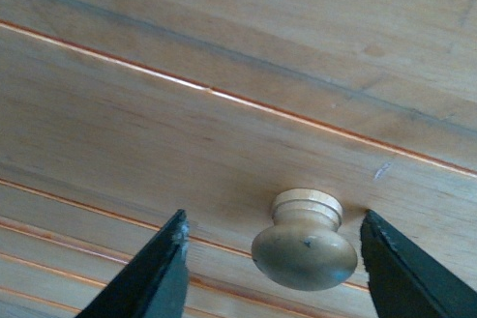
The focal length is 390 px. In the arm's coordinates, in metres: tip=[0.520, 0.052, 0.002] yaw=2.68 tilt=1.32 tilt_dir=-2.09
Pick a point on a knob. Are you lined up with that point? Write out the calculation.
Knob: at (305, 248)
Going straight down, the gripper lands at: (268, 218)
Gap right in the image ≈ 0.006 m
Gap up in the image ≈ -0.014 m
Image right, in the arm's axes = (cos(yaw), sin(yaw)) = (cos(2.68), sin(2.68)) = (-0.895, 0.445)
Image up, in the arm's axes = (-sin(yaw), cos(yaw)) = (-0.445, -0.895)
Move = gap right × image right + gap up × image up = 0.006 × (-0.895, 0.445) + (-0.014) × (-0.445, -0.895) = (0.001, 0.015) m
Goal = tip + move = (0.520, 0.052) + (0.001, 0.015) = (0.521, 0.067) m
Distance to move = √(0.001² + 0.015²) = 0.015 m
Lined up (within 0.02 m)? 0.015 < 0.02, so yes
